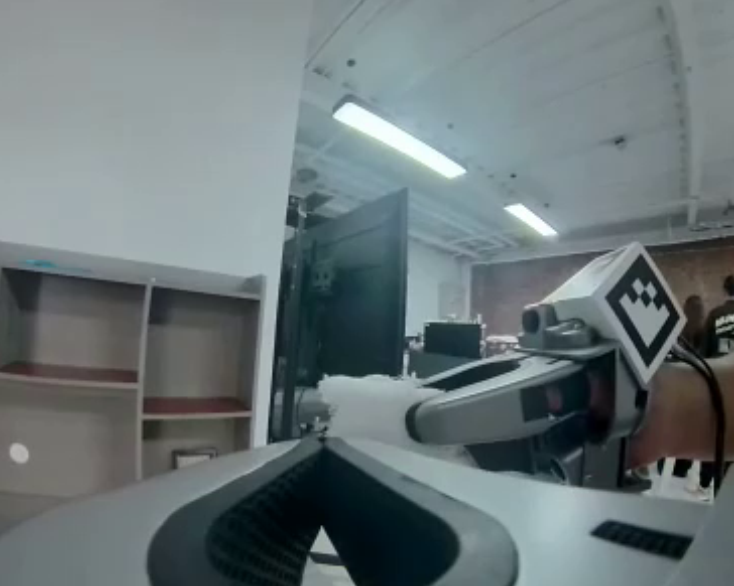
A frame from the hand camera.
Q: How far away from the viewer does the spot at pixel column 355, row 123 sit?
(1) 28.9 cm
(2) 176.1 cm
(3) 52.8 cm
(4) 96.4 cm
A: 2
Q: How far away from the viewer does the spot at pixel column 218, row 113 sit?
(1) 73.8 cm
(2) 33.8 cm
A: 1
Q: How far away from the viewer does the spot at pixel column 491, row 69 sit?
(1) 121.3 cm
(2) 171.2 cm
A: 2
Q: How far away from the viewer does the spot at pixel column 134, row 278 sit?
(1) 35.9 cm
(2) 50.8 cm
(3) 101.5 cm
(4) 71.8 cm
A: 2
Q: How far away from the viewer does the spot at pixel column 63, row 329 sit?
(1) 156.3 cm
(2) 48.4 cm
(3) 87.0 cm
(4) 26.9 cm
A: 2
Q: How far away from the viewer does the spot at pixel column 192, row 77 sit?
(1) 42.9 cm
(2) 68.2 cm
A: 2
